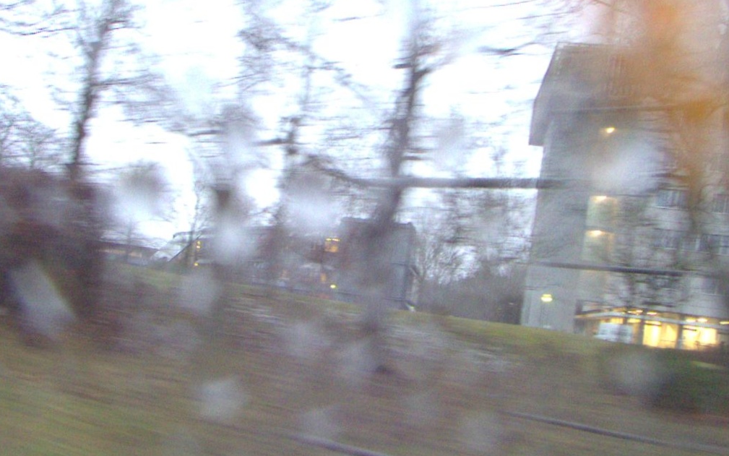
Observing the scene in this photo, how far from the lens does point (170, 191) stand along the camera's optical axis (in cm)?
817

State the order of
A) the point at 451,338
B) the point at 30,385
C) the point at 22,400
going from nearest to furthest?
the point at 22,400 < the point at 30,385 < the point at 451,338

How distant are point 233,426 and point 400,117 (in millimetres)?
5104

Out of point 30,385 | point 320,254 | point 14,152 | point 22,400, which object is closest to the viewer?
point 22,400

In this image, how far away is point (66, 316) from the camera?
37.0 feet

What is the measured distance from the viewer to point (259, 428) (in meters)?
7.06

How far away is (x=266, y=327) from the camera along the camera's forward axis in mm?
17111

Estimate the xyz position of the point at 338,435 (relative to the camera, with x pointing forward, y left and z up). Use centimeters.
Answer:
(740, 28, -212)

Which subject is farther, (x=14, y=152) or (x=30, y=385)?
(x=14, y=152)

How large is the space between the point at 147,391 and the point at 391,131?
6.23 m

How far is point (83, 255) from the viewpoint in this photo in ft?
36.5

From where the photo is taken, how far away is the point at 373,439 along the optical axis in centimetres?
757

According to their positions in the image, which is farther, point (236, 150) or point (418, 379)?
point (418, 379)

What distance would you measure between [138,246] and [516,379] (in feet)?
33.3

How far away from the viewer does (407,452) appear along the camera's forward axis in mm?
7023

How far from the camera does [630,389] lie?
1641 cm

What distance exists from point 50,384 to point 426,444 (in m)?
4.28

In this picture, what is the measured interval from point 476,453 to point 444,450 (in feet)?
1.11

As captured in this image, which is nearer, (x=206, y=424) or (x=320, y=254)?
(x=206, y=424)

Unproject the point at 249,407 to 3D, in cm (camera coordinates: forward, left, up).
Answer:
(808, 134, -200)

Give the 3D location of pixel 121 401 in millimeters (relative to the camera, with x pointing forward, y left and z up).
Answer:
(7342, 2600, -1776)

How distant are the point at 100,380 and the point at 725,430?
10.4 meters

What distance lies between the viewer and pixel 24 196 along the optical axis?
38.0 feet
